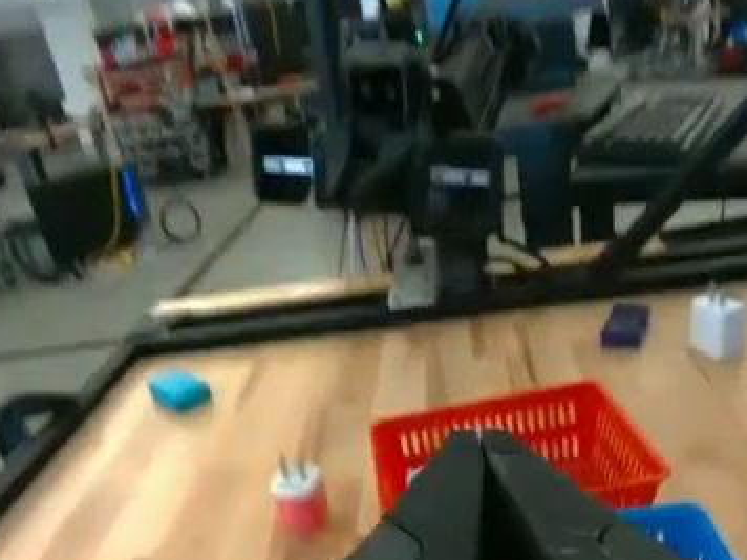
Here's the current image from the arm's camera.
(1) What's the distance from my viewpoint to the white adapter located at x=716, y=311?
[a] 54.9 cm
[b] 25.4 cm
Solution: [a] 54.9 cm
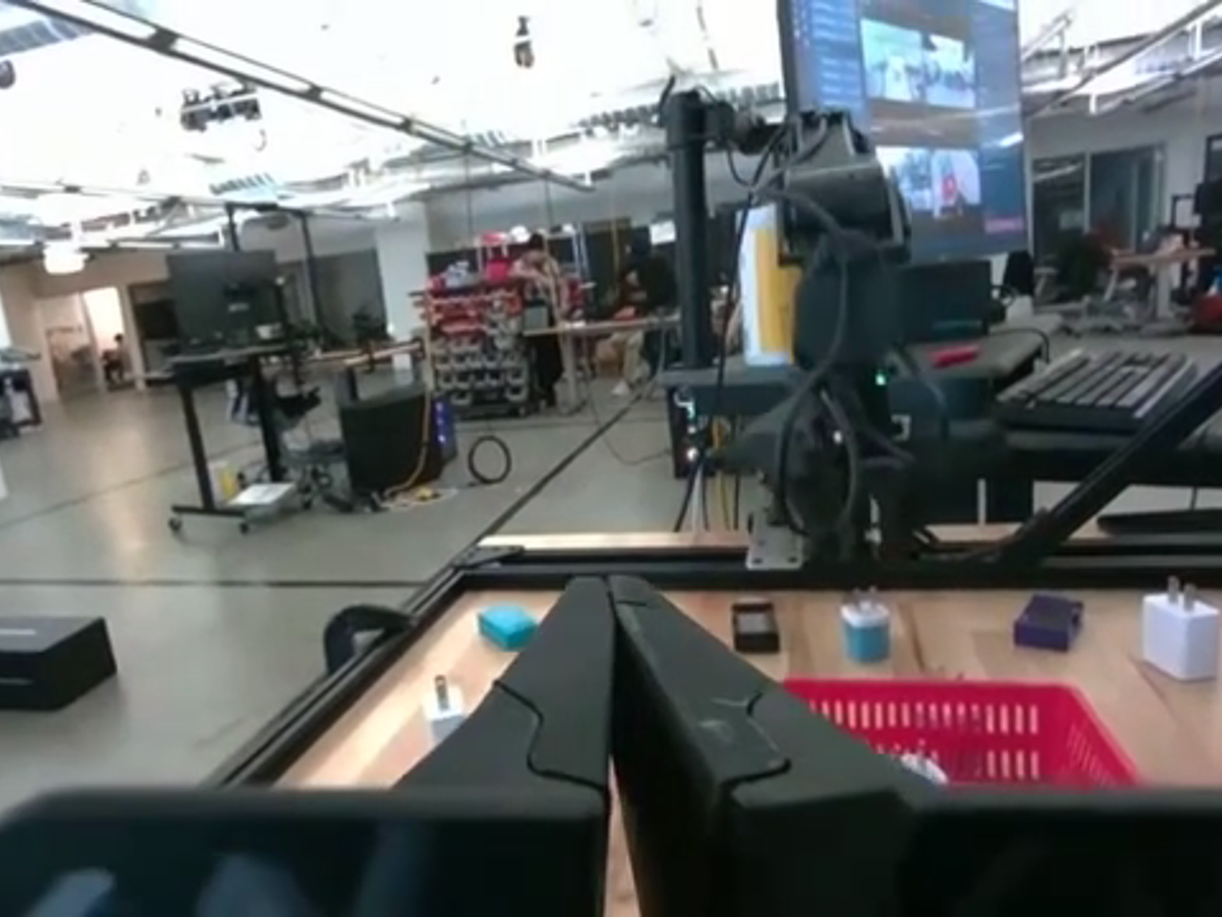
(2) What's the distance from my viewpoint to the white adapter located at x=1177, y=615?
[a] 52.7 cm
[b] 27.7 cm
[c] 100.3 cm
Solution: [a] 52.7 cm
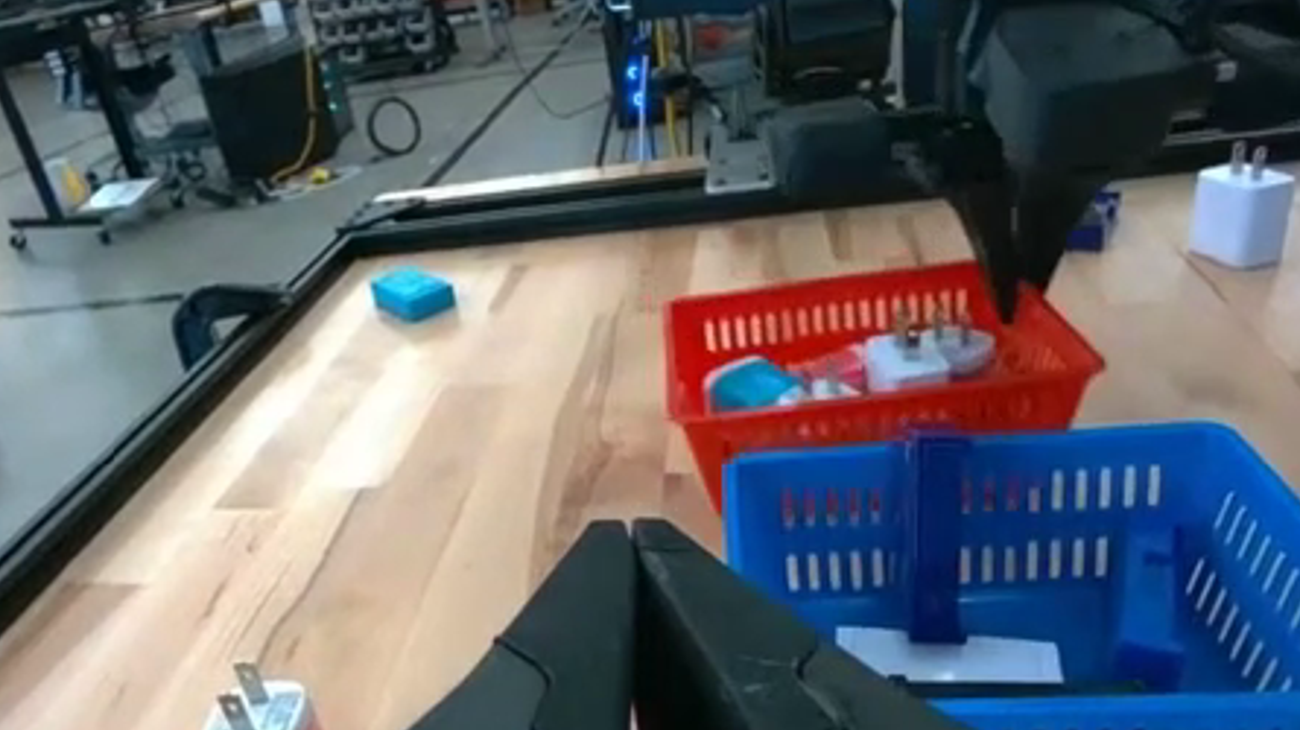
(3) What's the distance from my viewpoint to the white adapter located at x=1245, y=194?
[a] 91.9 cm
[b] 47.4 cm
Solution: [b] 47.4 cm
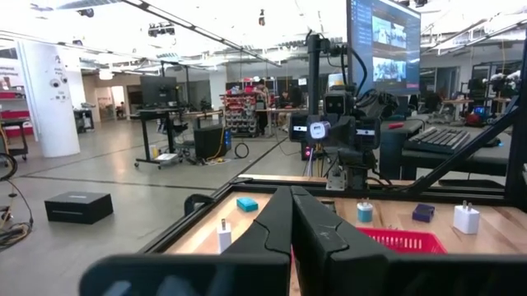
(4) What's the distance from my viewpoint to the white adapter located at x=465, y=214?
[a] 52.1 cm
[b] 102.5 cm
Solution: [a] 52.1 cm
